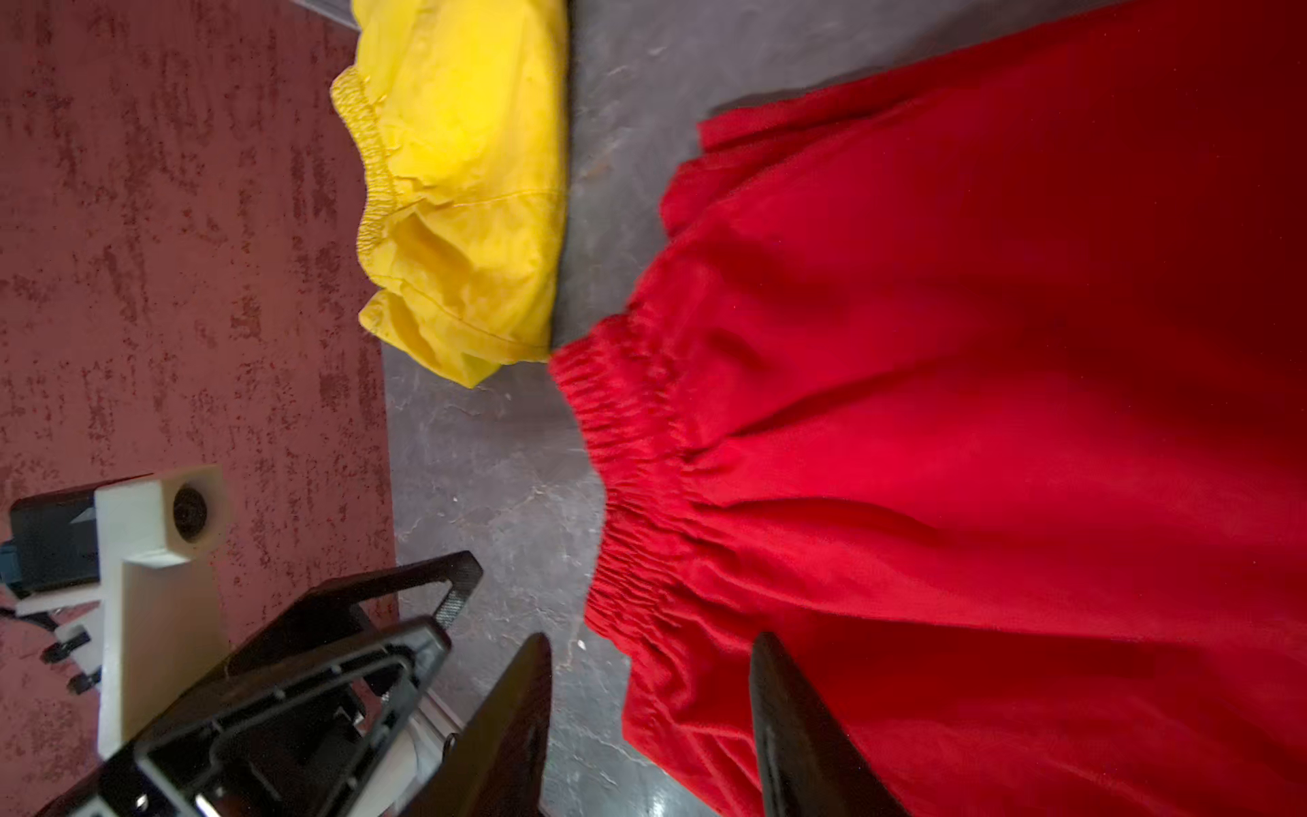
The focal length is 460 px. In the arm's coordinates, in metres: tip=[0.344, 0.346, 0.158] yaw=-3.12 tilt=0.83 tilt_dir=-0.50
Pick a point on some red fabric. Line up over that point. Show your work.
Red fabric: at (937, 395)
Going straight down, the gripper lands at: (832, 522)
Offset right in the image: about 0.030 m
Offset up in the image: about 0.046 m
Image right, in the arm's axes = (cos(yaw), sin(yaw)) = (cos(-3.12), sin(-3.12)) = (-1.000, -0.022)
Image up, in the arm's axes = (-sin(yaw), cos(yaw)) = (0.022, -1.000)
Move = offset right * image right + offset up * image up = 0.030 * (-1.000, -0.022) + 0.046 * (0.022, -1.000) = (-0.029, -0.047) m
Target = tip + move = (0.344, 0.346) + (-0.029, -0.047) = (0.315, 0.299) m
Distance to move = sqrt((-0.029)^2 + (-0.047)^2) = 0.055 m
Lined up already (within 0.02 m)? 0.055 >= 0.02, so no
